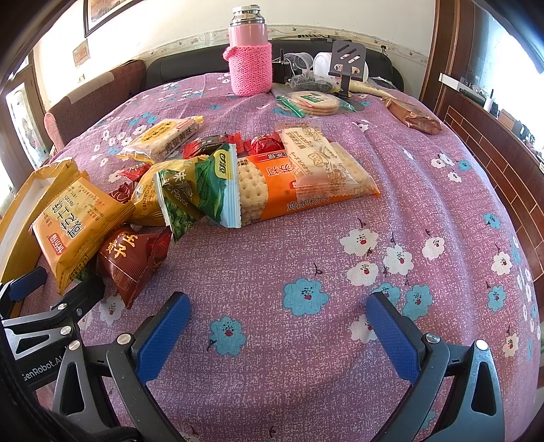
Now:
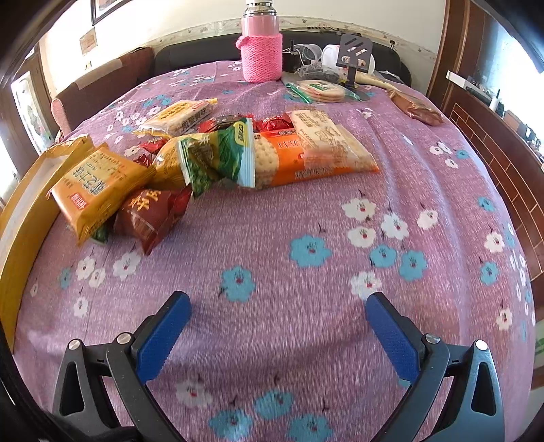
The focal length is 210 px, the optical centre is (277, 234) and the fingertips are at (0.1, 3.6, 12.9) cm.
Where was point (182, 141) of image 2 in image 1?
[159, 173]
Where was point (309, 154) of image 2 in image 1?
[302, 183]
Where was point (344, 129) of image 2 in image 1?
[340, 147]
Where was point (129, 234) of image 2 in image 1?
[110, 279]
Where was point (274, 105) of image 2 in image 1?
[264, 121]
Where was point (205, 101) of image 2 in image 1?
[191, 119]
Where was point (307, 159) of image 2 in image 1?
[300, 190]
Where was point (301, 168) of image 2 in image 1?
[293, 199]
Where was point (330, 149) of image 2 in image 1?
[326, 176]
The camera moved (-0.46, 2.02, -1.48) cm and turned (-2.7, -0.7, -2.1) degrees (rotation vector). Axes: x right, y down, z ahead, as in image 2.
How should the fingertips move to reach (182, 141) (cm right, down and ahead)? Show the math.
Same point in image 1: (159, 173)
Lens distortion: significant, but it mostly cancels in the depth
Without the rotation = (159, 173) rotated by (2.7, 0.7, 2.1) degrees = (163, 158)
Shift in x = 163 - 182 = -19 px
Pixels from centre = 163 - 277 = -114 px
Depth = (focal length * move right - pixels from centre * move ahead) / shift = (210 * (-0.46) - (-114) * (-1.48)) / (-19) = (-96.6 - 168.72) / (-19) = -265.32 / (-19) = 14.0 cm
Right of the camera ≈ -7.5 cm
Down from the camera ≈ -7.2 cm
Offset = (right, down, depth) - fingertips = (-7.5, -7.2, 14.0) - (0.1, 3.6, 12.9) = (-7.6, -10.8, 1.1) cm
Is that point where the fingertips would close? no
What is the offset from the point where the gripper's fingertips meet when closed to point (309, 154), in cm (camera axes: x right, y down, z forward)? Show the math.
Same point in image 1: (302, 183)
Lens distortion: too large to triangulate
Depth by eye ≈ 14.4 cm
Right of the camera ≈ 2.3 cm
Down from the camera ≈ -5.8 cm
Offset = (right, down, depth) - fingertips = (2.3, -5.8, 14.4) - (0.1, 3.6, 12.9) = (2.2, -9.4, 1.5) cm
Is that point where the fingertips would close? no
